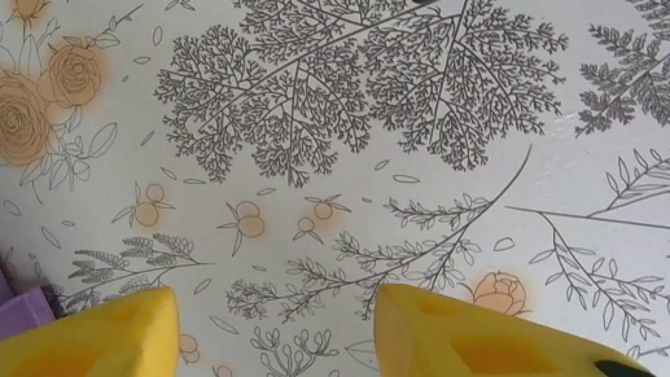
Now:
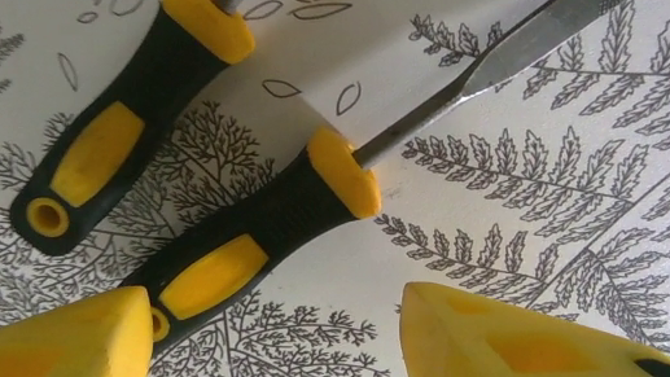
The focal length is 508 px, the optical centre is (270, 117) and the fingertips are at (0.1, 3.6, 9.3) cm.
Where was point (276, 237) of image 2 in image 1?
out of view
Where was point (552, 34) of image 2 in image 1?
out of view
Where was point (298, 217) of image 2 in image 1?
out of view
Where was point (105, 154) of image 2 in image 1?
out of view
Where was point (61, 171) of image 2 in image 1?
out of view
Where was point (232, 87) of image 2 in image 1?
out of view
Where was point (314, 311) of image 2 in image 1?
[529, 20]
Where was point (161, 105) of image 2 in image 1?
out of view
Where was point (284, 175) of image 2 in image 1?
out of view
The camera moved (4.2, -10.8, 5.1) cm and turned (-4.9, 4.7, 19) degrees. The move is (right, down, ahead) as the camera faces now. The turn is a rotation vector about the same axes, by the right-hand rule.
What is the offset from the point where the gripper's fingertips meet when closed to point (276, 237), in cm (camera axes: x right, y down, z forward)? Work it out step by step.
Same point in image 1: out of view, so can't triangulate
Depth ≈ 8.9 cm
Right of the camera = (x - centre x) × depth / focal length = (276 - 270) × 8.9 / 508 = 0.1 cm
Down from the camera = (y - centre y) × depth / focal length = (237 - 117) × 8.9 / 508 = 2.1 cm
Offset = (right, down, depth) - fingertips = (0.1, 2.1, 8.9) - (0.1, 3.6, 9.3) = (0.0, -1.5, -0.4) cm
Is that point where the fingertips would close? maybe
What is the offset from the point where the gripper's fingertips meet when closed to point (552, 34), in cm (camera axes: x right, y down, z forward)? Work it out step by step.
Same point in image 1: out of view, so can't triangulate
Depth ≈ 7.9 cm
Right of the camera = (x - centre x) × depth / focal length = (552 - 270) × 7.9 / 508 = 4.4 cm
Down from the camera = (y - centre y) × depth / focal length = (34 - 117) × 7.9 / 508 = -1.3 cm
Offset = (right, down, depth) - fingertips = (4.4, -1.3, 7.9) - (0.1, 3.6, 9.3) = (4.3, -4.9, -1.4) cm
Is that point where the fingertips would close? no
